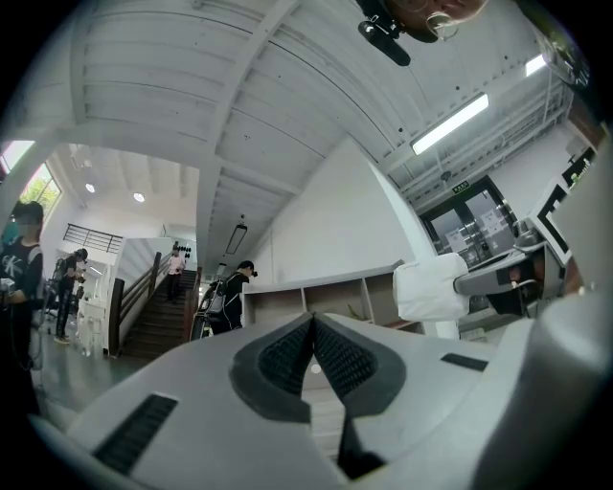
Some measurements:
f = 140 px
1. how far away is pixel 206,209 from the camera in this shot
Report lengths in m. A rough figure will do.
2.01 m
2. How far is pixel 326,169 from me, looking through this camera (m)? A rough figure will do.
1.62 m
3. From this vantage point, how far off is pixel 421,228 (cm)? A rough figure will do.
171 cm
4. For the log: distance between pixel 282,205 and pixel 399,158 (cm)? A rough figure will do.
191 cm
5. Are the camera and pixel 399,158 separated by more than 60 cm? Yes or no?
yes
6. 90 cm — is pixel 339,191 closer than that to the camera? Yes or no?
no
